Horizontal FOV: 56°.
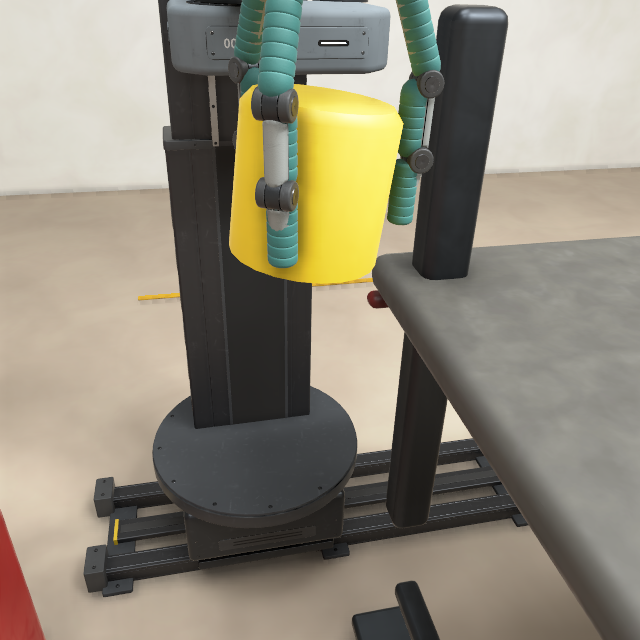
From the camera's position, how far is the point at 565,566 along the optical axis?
1.336ft

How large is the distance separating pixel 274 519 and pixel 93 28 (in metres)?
2.83

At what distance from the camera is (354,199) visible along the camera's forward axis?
1.034 feet

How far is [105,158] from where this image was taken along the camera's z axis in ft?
10.95

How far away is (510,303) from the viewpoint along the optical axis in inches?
26.58

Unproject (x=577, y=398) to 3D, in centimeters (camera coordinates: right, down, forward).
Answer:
(22.5, 6.8, 52.7)

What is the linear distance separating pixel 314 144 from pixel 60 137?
3.37 m

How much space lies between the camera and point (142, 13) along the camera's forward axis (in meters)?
3.03

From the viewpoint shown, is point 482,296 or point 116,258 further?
point 116,258

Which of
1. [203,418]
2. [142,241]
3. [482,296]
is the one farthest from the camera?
[142,241]

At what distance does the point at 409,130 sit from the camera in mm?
340

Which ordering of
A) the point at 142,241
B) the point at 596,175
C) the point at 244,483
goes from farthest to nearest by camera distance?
the point at 596,175
the point at 142,241
the point at 244,483

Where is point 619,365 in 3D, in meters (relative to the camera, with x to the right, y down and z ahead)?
(0.284, 0.043, 0.573)

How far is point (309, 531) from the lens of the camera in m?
1.25

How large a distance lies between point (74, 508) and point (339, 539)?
0.64m

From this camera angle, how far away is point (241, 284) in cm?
116.5

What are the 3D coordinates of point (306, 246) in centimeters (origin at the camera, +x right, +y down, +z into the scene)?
(-0.7, -3.9, 32.2)

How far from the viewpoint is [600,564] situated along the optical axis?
384 millimetres

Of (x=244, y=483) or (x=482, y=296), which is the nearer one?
(x=482, y=296)

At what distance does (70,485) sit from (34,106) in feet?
7.84

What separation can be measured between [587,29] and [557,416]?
3.79 m

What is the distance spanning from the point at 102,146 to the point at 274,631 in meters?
2.85
